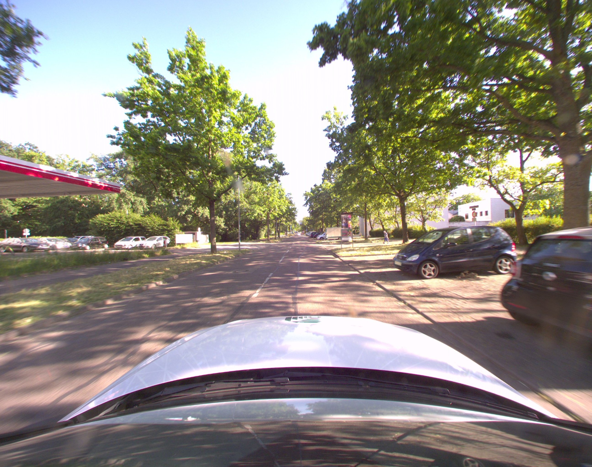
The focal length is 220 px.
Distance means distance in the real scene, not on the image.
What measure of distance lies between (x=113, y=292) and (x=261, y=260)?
733cm

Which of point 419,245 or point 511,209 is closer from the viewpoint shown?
point 419,245

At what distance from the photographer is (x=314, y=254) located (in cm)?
1573

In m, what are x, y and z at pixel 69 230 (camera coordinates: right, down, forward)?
(-46.36, -0.28, 44.59)

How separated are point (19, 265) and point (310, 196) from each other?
41.7m

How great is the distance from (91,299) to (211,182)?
478 inches

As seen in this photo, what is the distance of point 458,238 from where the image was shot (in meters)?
8.53

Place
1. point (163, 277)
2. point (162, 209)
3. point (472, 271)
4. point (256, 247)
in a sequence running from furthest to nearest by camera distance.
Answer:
point (162, 209) → point (256, 247) → point (163, 277) → point (472, 271)

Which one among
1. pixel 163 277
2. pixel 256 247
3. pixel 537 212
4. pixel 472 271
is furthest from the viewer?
pixel 256 247

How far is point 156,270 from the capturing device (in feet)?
33.2

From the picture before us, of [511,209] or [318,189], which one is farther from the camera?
[318,189]

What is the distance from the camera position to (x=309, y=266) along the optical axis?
10.2 metres

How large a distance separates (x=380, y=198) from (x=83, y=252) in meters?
26.4

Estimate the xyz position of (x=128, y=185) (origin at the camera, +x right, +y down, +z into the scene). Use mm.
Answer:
(-33343, -8963, 42967)

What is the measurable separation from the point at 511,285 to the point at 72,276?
13.9 meters

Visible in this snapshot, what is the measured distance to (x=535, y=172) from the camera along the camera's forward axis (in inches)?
668

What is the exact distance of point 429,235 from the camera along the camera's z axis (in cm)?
780

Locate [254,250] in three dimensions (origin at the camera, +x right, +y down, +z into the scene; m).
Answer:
(-4.82, 1.87, 23.32)

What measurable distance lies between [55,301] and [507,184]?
944 inches

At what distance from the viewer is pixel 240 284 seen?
698cm

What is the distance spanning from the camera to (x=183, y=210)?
3759cm

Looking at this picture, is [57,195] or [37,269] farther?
[57,195]

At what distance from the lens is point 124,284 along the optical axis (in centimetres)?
765
